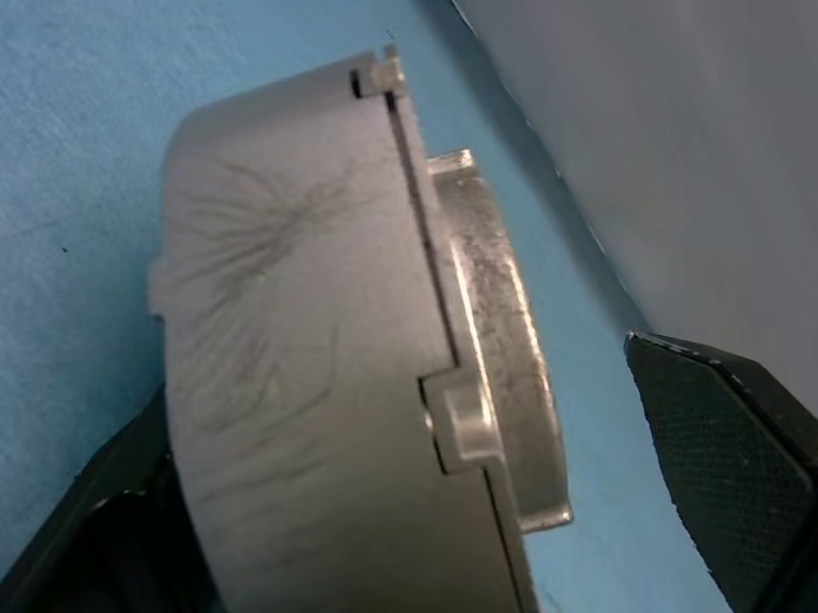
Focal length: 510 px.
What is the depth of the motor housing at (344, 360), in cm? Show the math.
True size ≈ 4.5 cm
Opposite edges: (167, 408), (529, 311)
Size in the image = sqrt((529 - 167)^2 + (408 - 311)^2) = 375 px
Distance from the camera = focal length * true size / size in the image = 510 * 4.5 / 375 = 6.1 cm
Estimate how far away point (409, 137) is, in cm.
6.3
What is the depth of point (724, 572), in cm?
7.3
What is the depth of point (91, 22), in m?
0.138
